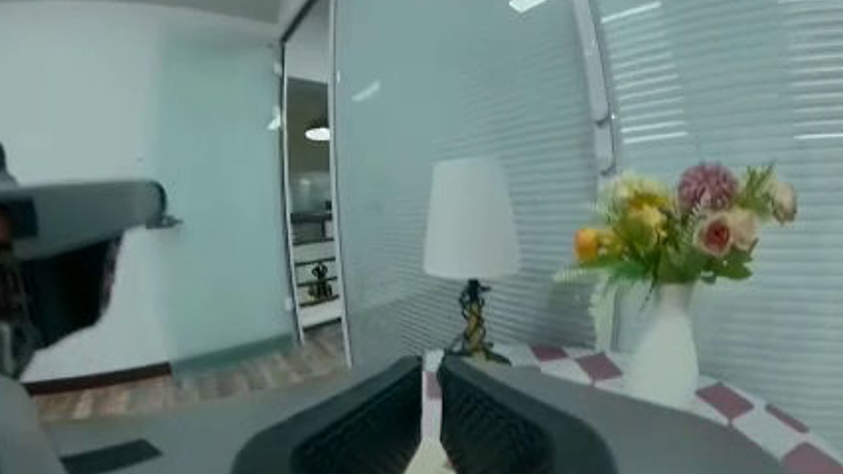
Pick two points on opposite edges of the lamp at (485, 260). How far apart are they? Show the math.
Real size ≈ 14.2 cm
Endpoints: (425, 260), (520, 260)
Size in the image = 520 − 425 = 95 px
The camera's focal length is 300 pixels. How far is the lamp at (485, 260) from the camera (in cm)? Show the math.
Distance from the camera = focal length × real size ÷ size in the image = 300 × 14.2 ÷ 95 = 44.8 cm
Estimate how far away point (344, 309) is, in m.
1.344
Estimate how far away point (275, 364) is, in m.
1.846
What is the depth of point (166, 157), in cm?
150.7
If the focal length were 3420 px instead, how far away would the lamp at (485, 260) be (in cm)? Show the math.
Distance from the camera = focal length × real size ÷ size in the image = 3420 × 14.2 ÷ 95 = 511.2 cm
